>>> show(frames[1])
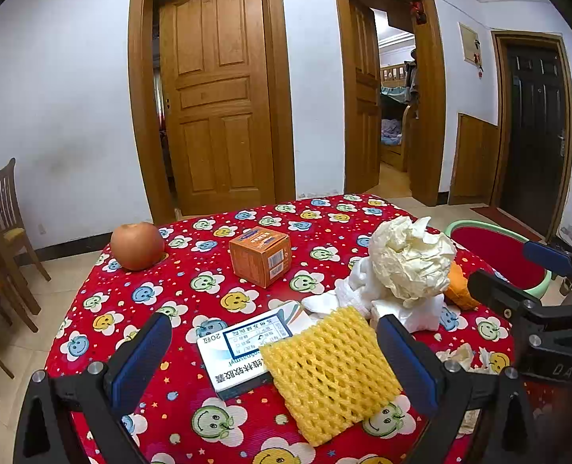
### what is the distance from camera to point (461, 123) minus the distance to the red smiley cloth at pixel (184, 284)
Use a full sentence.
The difference in camera distance, point (461, 123) minus the red smiley cloth at pixel (184, 284), is 52.7 inches.

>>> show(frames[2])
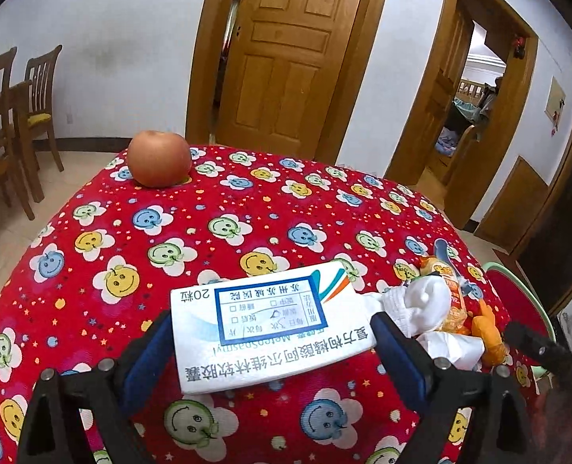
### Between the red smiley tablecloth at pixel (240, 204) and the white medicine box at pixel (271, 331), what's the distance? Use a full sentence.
The Euclidean distance from the red smiley tablecloth at pixel (240, 204) to the white medicine box at pixel (271, 331) measures 6.7 inches.

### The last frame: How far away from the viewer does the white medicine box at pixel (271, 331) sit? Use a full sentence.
Along the camera's viewing axis, the white medicine box at pixel (271, 331) is 3.8 inches out.

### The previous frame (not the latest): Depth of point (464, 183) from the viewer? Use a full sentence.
Point (464, 183) has a depth from the camera of 74.3 inches.

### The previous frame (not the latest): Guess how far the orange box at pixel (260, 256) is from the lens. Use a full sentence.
From the lens, the orange box at pixel (260, 256) is about 9.0 inches away.

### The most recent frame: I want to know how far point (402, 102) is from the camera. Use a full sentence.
From the lens, point (402, 102) is about 47.7 inches away.

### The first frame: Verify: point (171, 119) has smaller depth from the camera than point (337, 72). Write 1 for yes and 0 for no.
0

